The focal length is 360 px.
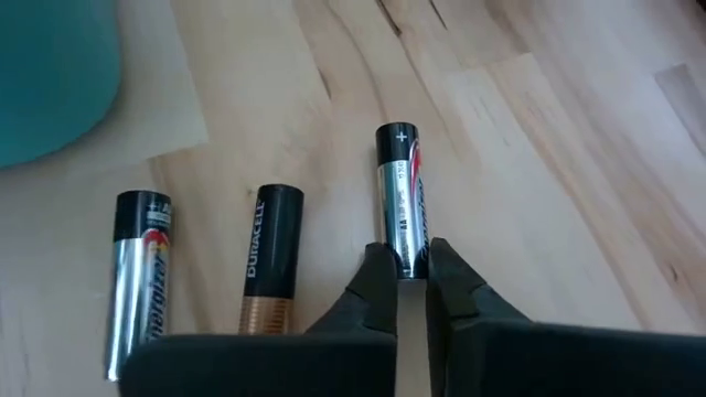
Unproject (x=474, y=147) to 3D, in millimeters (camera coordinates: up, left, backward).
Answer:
(19, -42, -129)

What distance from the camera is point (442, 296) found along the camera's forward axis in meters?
0.071

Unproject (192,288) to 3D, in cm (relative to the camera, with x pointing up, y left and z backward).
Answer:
(-2.6, 4.9, -10.5)

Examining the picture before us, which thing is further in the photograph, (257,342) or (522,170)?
(522,170)

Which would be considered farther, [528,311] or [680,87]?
[680,87]

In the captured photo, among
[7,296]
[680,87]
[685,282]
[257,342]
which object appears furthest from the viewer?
[680,87]

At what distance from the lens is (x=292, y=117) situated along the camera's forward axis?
125 millimetres

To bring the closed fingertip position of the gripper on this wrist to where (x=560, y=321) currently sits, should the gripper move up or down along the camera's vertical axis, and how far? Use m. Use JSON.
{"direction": "down", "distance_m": 0.020}

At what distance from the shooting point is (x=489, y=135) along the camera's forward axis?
13.2 cm

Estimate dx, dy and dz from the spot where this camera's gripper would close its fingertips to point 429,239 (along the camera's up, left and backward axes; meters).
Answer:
(0.006, -0.013, -0.007)

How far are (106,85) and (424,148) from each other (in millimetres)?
103

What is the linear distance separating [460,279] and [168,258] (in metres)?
0.081

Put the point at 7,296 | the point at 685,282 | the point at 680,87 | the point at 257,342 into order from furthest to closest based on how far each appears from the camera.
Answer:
1. the point at 680,87
2. the point at 685,282
3. the point at 7,296
4. the point at 257,342

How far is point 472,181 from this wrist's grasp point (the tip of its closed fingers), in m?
0.042

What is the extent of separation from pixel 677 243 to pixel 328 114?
0.434 feet

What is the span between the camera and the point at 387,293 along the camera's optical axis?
7.3 cm

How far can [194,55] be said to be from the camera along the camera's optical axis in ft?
0.423

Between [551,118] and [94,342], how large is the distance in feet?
0.551

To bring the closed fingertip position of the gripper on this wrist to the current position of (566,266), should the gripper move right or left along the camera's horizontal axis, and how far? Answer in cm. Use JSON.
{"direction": "right", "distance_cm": 5.9}

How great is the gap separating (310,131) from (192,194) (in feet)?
0.143

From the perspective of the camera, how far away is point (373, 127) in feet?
0.418

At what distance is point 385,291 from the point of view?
74mm

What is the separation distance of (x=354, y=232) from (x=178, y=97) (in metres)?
0.077

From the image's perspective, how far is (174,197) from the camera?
11.3cm

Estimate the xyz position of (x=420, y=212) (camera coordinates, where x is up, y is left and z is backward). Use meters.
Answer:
(-0.004, -0.019, -0.109)

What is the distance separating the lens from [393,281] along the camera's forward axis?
0.080 metres

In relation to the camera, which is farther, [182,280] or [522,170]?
[522,170]
